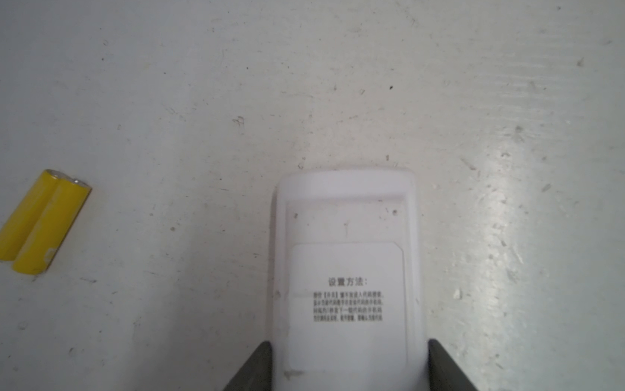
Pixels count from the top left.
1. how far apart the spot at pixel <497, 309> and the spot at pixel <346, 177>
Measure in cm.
7.3 cm
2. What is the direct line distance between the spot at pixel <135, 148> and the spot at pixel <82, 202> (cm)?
3.4 cm
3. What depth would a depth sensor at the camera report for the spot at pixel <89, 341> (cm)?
12.3 cm
